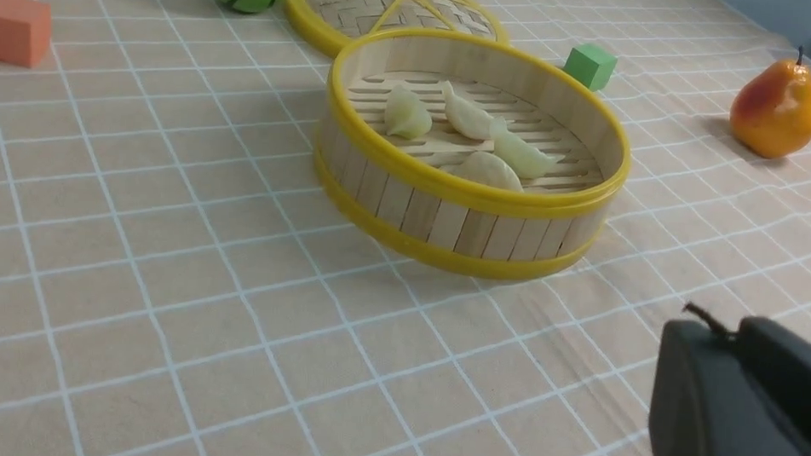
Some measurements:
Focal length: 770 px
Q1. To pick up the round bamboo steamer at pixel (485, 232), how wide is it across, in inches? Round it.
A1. 8 in

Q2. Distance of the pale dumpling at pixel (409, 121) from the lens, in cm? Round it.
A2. 54 cm

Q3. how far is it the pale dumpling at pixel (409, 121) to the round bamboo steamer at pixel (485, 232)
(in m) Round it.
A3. 0.11 m

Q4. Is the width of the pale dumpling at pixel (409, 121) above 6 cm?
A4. No

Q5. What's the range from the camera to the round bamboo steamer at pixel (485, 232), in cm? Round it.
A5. 48 cm

